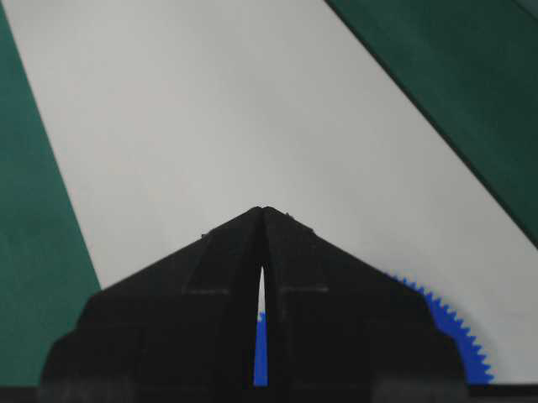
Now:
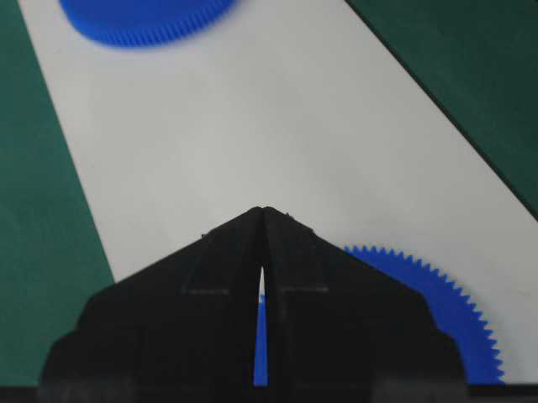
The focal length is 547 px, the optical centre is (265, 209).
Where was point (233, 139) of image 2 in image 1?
[226, 157]
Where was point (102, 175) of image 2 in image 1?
[94, 193]
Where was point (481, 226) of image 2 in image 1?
[475, 248]
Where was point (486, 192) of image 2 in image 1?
[480, 213]
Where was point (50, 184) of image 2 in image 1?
[42, 203]
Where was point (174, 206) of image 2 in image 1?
[167, 226]
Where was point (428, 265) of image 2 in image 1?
[422, 289]
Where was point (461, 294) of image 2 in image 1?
[455, 318]
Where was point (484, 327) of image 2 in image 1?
[478, 351]
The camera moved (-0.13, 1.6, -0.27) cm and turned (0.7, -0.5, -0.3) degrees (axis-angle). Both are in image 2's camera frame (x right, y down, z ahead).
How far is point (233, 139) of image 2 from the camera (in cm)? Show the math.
Match in image 1: (226, 157)
Lens distortion: small
With the camera's turn undone = (226, 157) rotated by (-0.7, 0.5, 0.3) degrees = (231, 164)
Disparity in y = 164 - 139 = 25 px
Pixels from centre = 164 - 209 = -45 px
Depth = (focal length × move down - pixels from centre × move ahead) / disparity = (547 × 1.6 - (-45) × (-0.27)) / 25 = (875.2 - 12.15) / 25 = 863.05 / 25 = 34.5 cm
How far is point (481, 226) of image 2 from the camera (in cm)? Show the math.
Match in image 1: (475, 248)
Lens distortion: small
With the camera's turn undone = (475, 248) rotated by (-0.7, 0.5, 0.3) degrees = (480, 256)
Disparity in y = 256 - 226 = 30 px
Pixels from centre = 256 - 209 = 47 px
Depth = (focal length × move down - pixels from centre × move ahead) / disparity = (547 × 1.6 - 47 × (-0.27)) / 30 = (875.2 - (-12.69)) / 30 = 887.89 / 30 = 29.6 cm
